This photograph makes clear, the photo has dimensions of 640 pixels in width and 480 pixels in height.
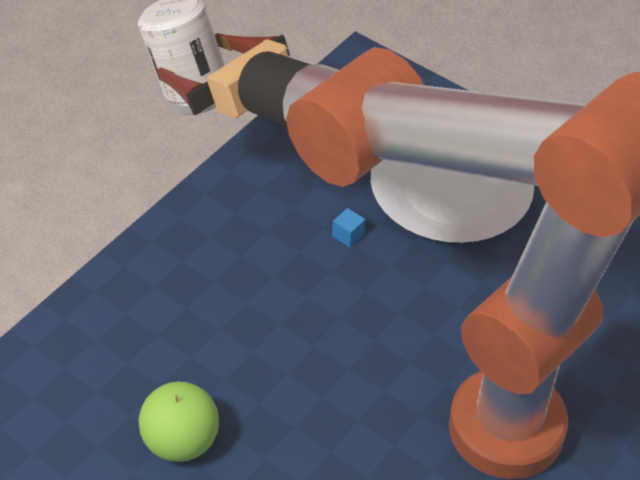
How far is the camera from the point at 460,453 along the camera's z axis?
1.384 meters

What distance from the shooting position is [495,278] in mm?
1543

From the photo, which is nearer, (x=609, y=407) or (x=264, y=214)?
(x=609, y=407)

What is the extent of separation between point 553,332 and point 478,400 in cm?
19.0

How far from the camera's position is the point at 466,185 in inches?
64.21

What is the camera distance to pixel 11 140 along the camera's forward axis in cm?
285.6

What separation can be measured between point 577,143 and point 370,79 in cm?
26.9

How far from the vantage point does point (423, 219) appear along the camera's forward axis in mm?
1589

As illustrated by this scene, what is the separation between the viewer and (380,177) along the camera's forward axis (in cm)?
161.9

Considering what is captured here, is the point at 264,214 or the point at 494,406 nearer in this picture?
the point at 494,406

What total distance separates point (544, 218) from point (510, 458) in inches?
13.04

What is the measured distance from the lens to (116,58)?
3.031 metres

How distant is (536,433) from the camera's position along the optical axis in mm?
1367

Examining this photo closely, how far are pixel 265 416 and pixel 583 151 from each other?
548mm

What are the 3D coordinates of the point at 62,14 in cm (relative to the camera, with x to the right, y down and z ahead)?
(-60.5, -53.0, 312.5)

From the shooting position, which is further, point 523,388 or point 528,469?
point 528,469

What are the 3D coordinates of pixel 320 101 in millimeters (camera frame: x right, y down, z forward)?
(0, -124, 1193)

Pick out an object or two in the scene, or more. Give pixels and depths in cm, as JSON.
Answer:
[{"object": "jar", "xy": [180, 44], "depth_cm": 140.2}]
